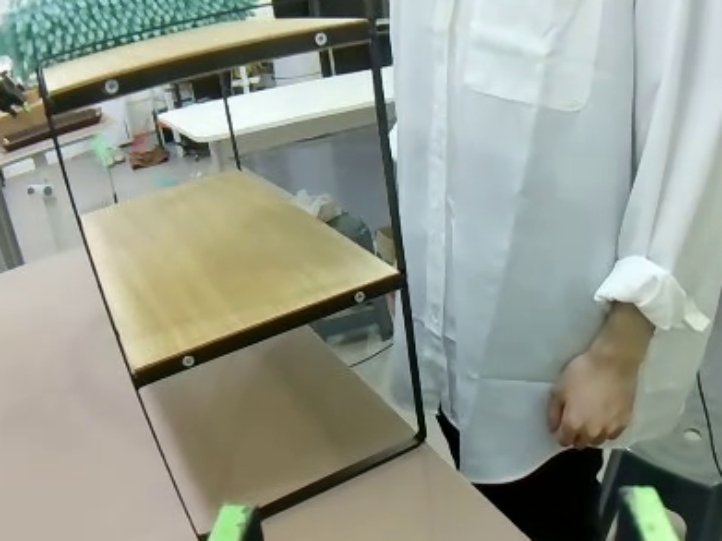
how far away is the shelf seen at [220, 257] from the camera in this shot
0.554m.

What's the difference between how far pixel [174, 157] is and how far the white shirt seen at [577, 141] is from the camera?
4.790m.

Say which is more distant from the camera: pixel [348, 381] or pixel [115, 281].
Pixel [348, 381].

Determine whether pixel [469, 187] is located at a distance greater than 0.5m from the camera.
Yes.

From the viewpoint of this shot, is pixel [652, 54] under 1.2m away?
Yes.

